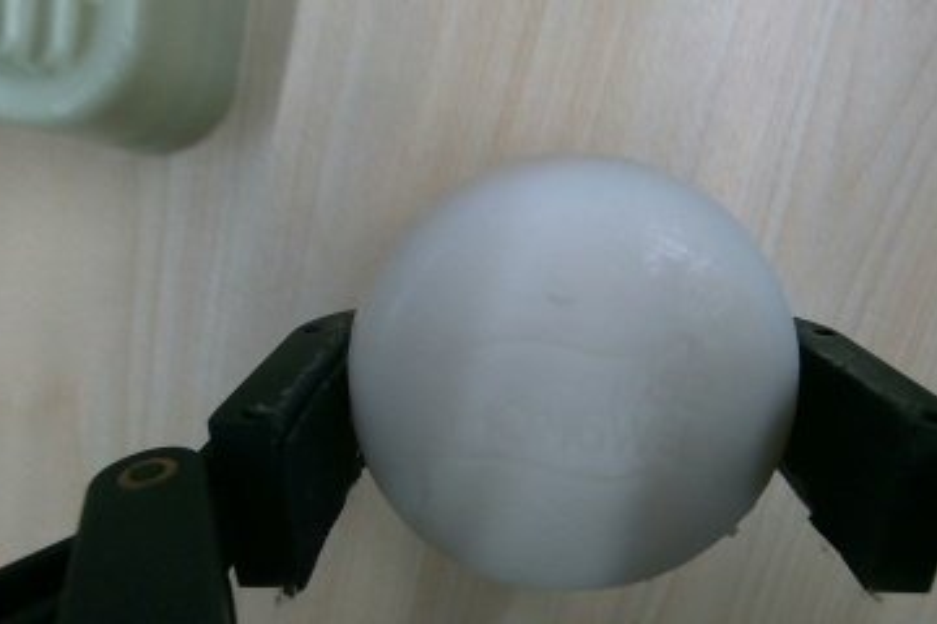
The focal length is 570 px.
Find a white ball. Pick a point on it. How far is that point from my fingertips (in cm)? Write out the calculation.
Where the fingertips would meet: at (561, 344), depth ≈ 11.2 cm
White ball: at (573, 352), depth ≈ 7.1 cm
Forward = object depth − fingertip depth = 7.1 − 11.2 = -4.1 cm
Right of the fingertips ≈ -0.2 cm
Down from the fingertips ≈ -0.1 cm
Total distance = √(forward² + right² + down²) = √((-4.1)² + (-0.2)² + (-0.1)²) = 4.1 cm
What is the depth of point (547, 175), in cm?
7.3
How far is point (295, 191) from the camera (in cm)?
12.8
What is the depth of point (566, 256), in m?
0.069
